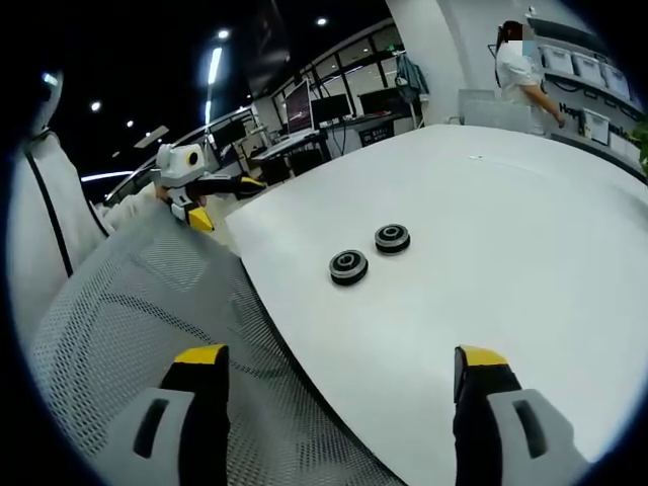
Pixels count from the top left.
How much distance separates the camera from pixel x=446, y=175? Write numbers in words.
three hundred ninety millimetres
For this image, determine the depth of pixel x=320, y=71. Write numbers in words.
three thousand four hundred forty-eight millimetres
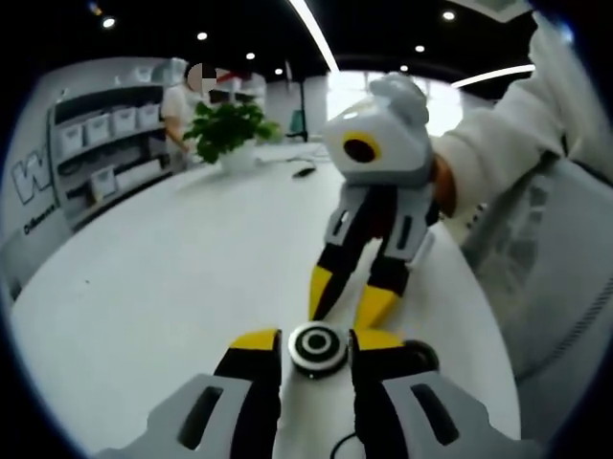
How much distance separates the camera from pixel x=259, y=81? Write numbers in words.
three thousand five hundred thirteen millimetres
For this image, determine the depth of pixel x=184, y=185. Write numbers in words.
six hundred seventy-nine millimetres
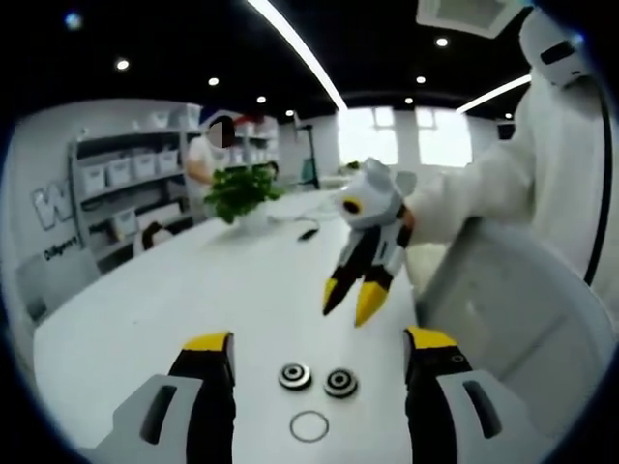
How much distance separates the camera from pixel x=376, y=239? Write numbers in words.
two hundred seventy-four millimetres
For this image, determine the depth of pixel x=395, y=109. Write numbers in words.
four thousand two hundred eighteen millimetres
